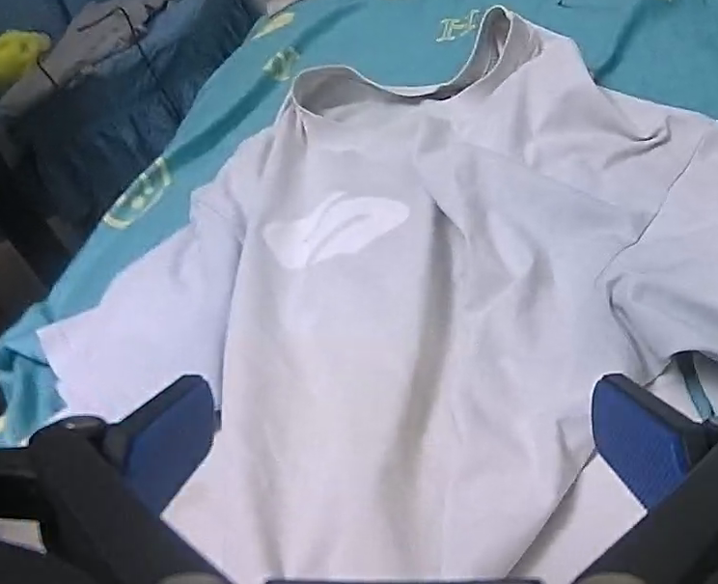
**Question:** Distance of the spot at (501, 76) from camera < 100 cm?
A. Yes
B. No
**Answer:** A.

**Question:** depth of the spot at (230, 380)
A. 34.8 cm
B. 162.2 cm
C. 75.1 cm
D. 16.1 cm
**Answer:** A.

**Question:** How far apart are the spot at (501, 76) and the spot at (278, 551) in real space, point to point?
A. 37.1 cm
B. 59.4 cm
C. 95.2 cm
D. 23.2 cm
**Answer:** A.

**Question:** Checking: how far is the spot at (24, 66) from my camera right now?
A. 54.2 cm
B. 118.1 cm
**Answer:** B.

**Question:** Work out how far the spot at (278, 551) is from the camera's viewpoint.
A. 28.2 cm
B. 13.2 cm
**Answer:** A.

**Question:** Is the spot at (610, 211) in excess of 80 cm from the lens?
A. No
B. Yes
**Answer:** A.

